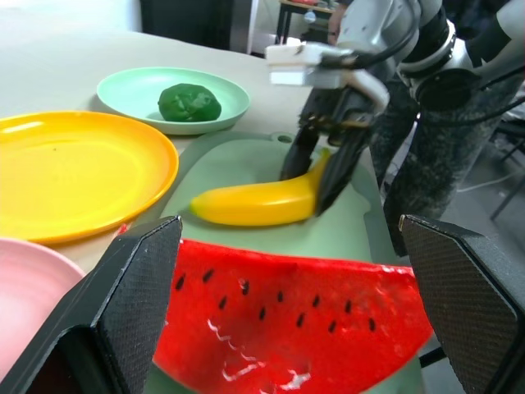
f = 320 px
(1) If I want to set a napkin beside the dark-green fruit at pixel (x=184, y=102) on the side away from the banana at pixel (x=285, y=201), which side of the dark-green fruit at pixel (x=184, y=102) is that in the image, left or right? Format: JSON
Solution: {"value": "left"}
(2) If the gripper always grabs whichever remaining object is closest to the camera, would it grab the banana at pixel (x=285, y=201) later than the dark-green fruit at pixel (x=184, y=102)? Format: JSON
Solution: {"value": "no"}
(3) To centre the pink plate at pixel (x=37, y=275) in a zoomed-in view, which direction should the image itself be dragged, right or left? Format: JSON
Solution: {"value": "right"}
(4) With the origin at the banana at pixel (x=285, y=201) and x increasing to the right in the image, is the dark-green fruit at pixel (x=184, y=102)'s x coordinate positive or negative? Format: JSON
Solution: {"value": "negative"}
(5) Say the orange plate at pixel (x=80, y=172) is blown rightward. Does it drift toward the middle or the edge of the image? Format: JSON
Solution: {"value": "the middle"}
